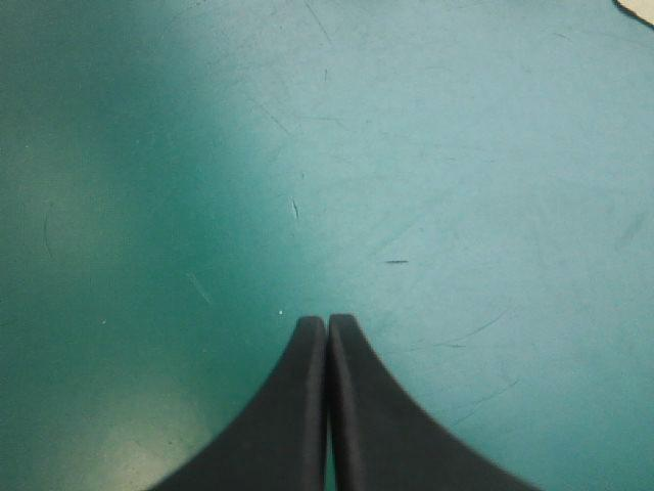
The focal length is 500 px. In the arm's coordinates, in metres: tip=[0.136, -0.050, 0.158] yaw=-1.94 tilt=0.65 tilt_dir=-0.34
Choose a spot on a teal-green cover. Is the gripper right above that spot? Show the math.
Teal-green cover: pixel (461, 153)
Going straight down, the gripper lands at: (334, 360)
Gap right in the picture ~ 0.060 m
Gap up in the picture ~ 0.089 m
Picture right, in the arm's axes = (cos(yaw), sin(yaw)) = (cos(-1.94), sin(-1.94)) = (-0.361, -0.933)
Picture up, in the arm's axes = (-sin(yaw), cos(yaw)) = (0.933, -0.361)
Move = gap right * picture right + gap up * picture up = 0.060 * (-0.361, -0.933) + 0.089 * (0.933, -0.361) = (0.061, -0.088) m
Target = tip + move = (0.136, -0.050) + (0.061, -0.088) = (0.197, -0.138) m
Distance to move = sqrt(0.061**2 + (-0.088)**2) = 0.107 m
Lined up (within 0.02 m)? 0.107 >= 0.02, so no
